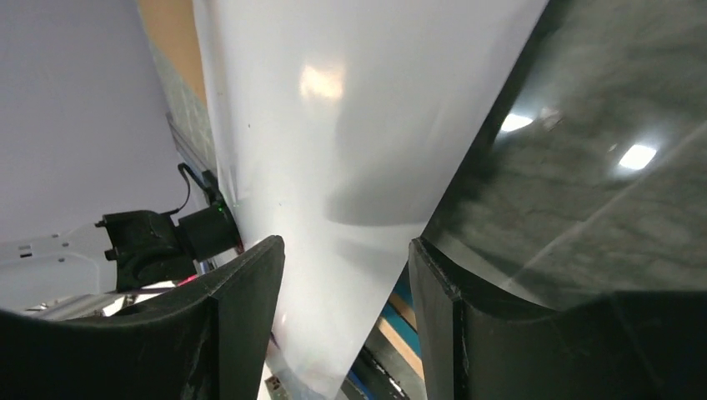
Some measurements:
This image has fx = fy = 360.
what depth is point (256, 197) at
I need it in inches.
Somewhere near 13.4 inches.
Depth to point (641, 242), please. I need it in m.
0.095 metres from the camera.
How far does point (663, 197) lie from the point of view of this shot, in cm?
8.7 centimetres or so.
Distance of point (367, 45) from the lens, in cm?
Point (367, 45) sits about 14.3 centimetres away.
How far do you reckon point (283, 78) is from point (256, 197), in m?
I'd say 0.160 metres.
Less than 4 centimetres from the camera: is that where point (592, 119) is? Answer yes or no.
no
